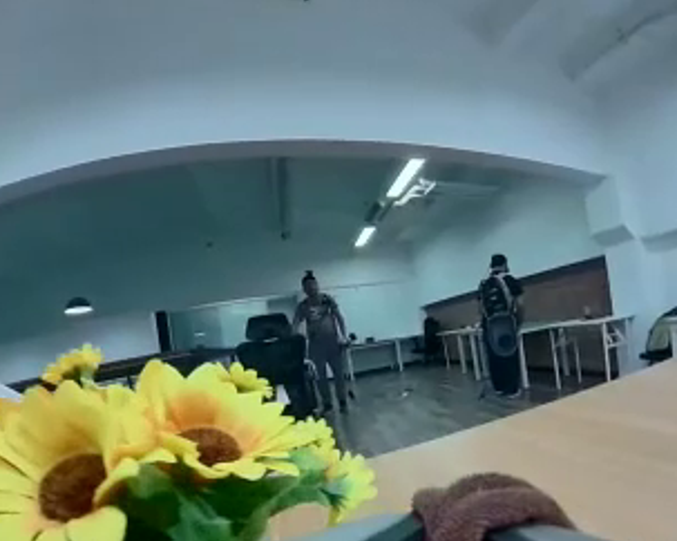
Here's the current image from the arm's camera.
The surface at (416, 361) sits 541.4 cm from the camera.
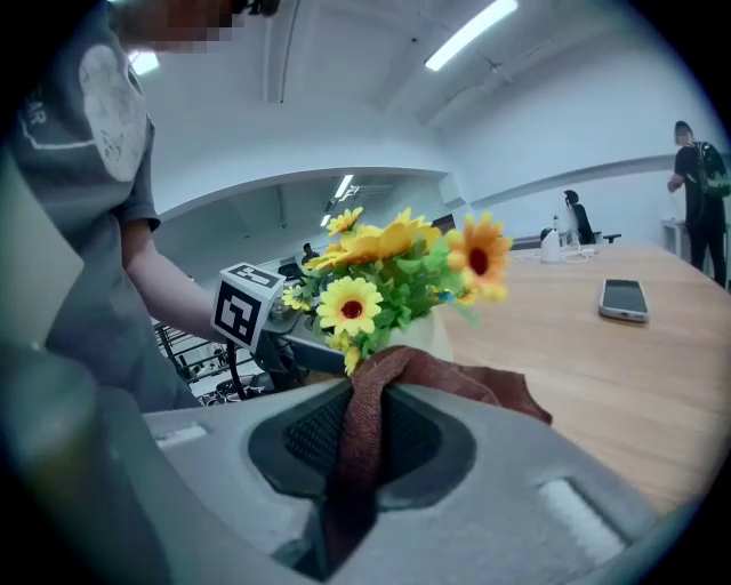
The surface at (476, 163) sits 230.6 cm from the camera.
